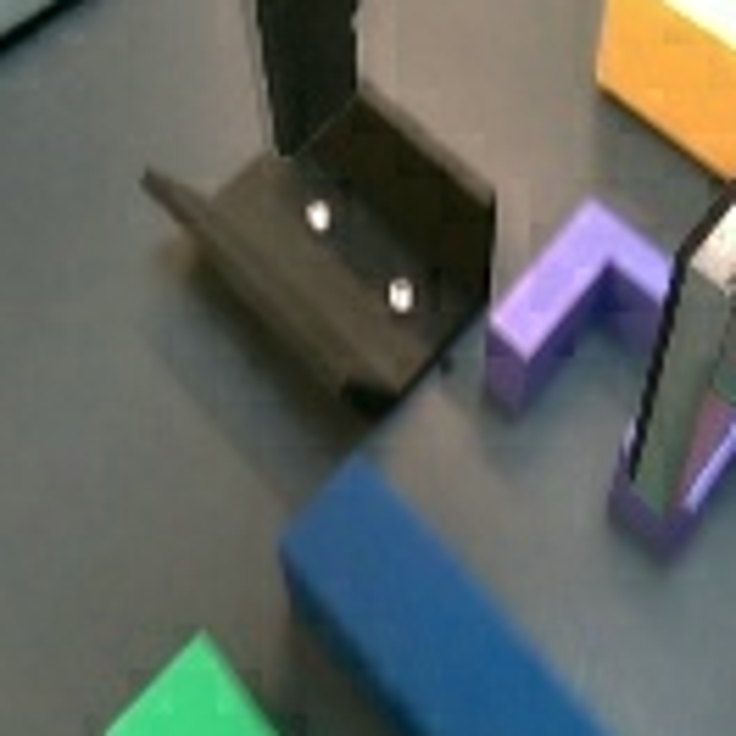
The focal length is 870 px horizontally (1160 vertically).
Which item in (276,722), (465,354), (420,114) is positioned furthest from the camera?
(420,114)

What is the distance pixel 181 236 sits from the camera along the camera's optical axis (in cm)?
40.3

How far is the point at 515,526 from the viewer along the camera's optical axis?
1.065 feet

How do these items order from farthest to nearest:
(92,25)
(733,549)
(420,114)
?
(92,25) > (420,114) > (733,549)

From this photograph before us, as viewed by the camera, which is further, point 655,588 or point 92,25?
point 92,25

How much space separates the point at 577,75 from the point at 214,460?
23.9 centimetres

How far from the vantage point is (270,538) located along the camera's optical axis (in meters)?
0.328

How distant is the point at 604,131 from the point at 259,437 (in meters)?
0.206

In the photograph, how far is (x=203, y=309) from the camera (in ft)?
1.254

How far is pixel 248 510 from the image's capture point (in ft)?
1.097

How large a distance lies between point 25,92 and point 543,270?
10.88 inches

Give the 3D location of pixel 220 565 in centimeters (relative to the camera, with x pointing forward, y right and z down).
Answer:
(32.4, -5.4, 5.5)

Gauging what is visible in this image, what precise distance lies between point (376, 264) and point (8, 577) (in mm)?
173

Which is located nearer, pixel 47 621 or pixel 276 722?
pixel 276 722

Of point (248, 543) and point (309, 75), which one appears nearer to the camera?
point (309, 75)

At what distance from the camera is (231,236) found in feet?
1.225

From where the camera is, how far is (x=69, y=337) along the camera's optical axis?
1.241 feet

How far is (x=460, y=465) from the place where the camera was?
1.113 ft

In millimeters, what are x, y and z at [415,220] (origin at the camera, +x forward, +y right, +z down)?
(376, 21, -47)

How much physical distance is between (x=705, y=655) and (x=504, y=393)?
0.350 feet

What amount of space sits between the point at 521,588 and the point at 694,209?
0.171m

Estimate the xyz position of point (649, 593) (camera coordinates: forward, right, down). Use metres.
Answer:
(0.309, 0.103, 0.062)

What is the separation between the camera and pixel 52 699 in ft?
0.992
